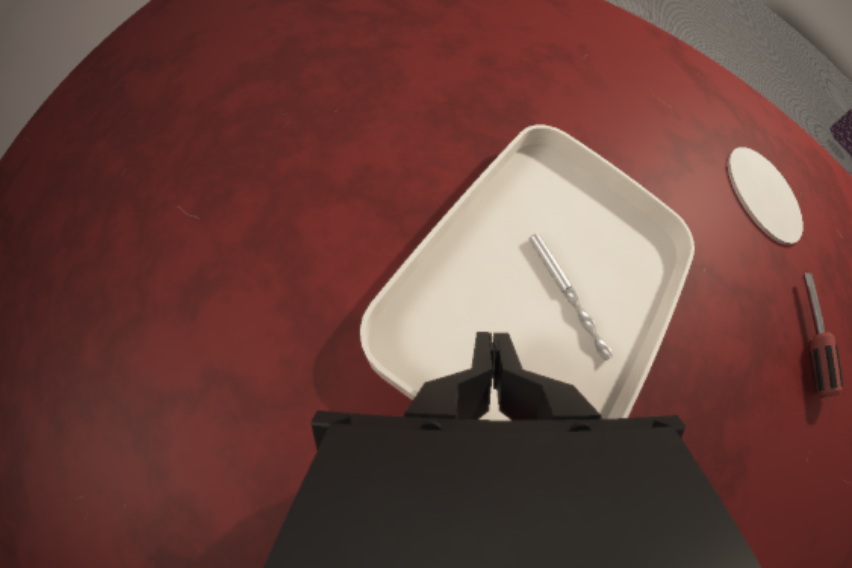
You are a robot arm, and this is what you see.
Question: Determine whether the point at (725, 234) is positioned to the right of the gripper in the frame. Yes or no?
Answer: yes

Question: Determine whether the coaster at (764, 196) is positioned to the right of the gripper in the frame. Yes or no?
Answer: yes

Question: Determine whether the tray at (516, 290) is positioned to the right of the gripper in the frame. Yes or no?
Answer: yes

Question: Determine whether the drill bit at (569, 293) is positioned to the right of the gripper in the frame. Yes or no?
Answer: yes

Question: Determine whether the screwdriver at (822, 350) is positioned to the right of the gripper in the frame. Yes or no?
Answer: yes

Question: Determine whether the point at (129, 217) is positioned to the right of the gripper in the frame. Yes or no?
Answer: no

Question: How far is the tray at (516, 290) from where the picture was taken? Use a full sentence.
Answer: The camera's distance to the tray at (516, 290) comes out to 7.1 inches.

